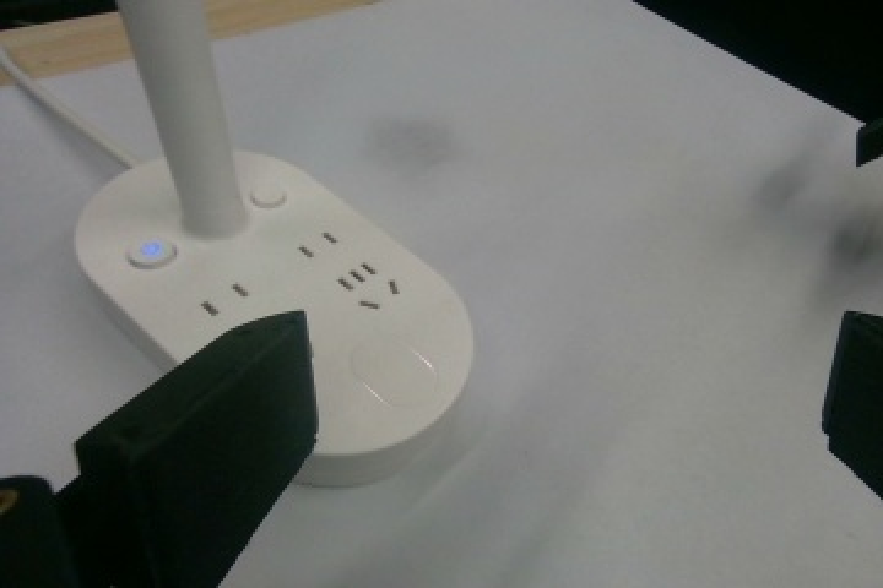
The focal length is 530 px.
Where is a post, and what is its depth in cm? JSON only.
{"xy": [185, 111], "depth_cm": 17.5}
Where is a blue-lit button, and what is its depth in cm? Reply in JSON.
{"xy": [150, 253], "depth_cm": 20.4}
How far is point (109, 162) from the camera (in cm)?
26.9
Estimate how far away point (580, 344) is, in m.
0.265
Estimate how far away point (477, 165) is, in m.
0.338
